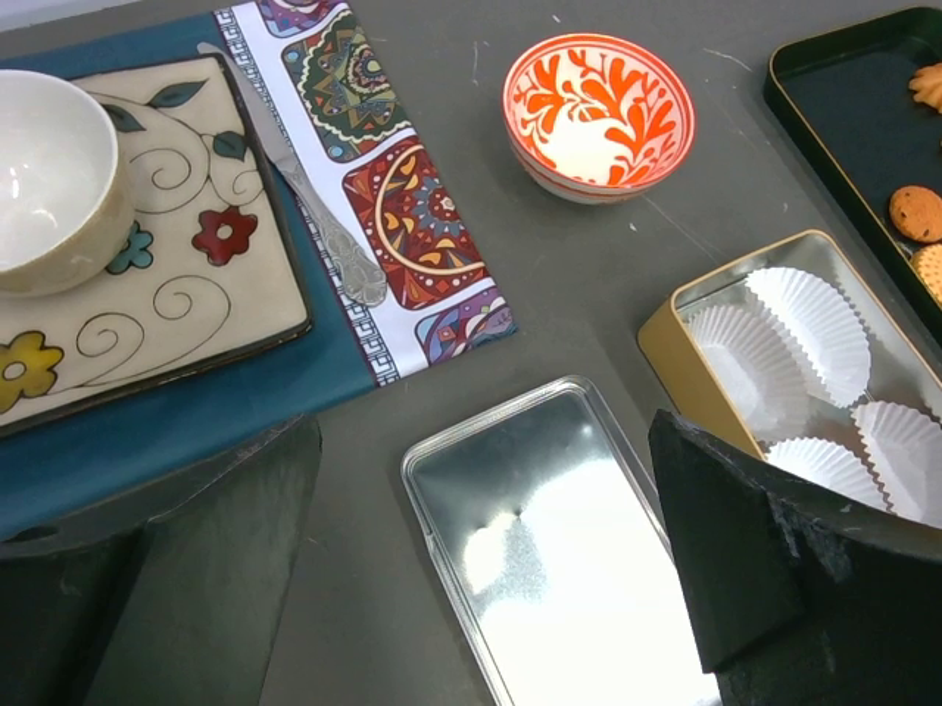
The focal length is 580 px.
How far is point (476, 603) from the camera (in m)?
0.289
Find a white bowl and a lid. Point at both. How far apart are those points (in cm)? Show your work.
White bowl: pixel (66, 206), depth ~ 32.1 cm
Lid: pixel (548, 544), depth ~ 30.2 cm
Offset across the image ~ 32.6 cm
Depth offset = 32.1 - 30.2 = 1.9 cm
Distance = sqrt(offset across the image**2 + depth offset**2) = sqrt(32.6**2 + 1.9**2) = 32.7 cm
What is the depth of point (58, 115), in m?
0.300
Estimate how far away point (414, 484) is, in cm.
30.6
